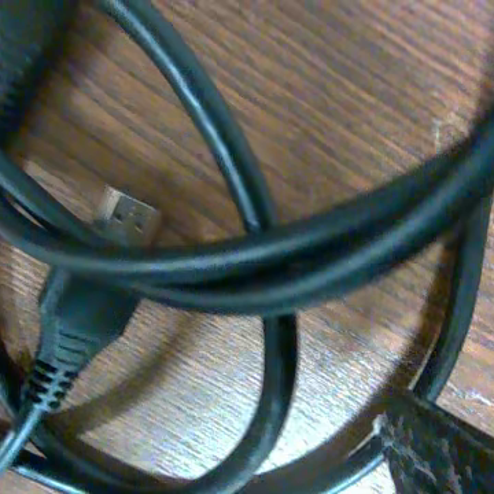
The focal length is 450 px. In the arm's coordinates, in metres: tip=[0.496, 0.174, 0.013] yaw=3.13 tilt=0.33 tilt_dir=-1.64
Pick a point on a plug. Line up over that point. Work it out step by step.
Plug: at (87, 308)
Where the gripper would land: (189, 376)
Error right in the picture ≈ -0.021 m
Error up in the picture ≈ 0.022 m
Picture right, in the arm's axes = (cos(yaw), sin(yaw)) = (cos(3.13), sin(3.13)) = (-1.000, 0.012)
Picture up, in the arm's axes = (-sin(yaw), cos(yaw)) = (-0.012, -1.000)
Move = error right * picture right + error up * picture up = -0.021 * (-1.000, 0.012) + 0.022 * (-0.012, -1.000) = (0.021, -0.022) m
Goal = tip + move = (0.496, 0.174) + (0.021, -0.022) = (0.517, 0.152) m
Distance to move = sqrt(0.021^2 + (-0.022)^2) = 0.030 m
Lined up before the move (within 0.02 m)? 0.030 >= 0.02, so no
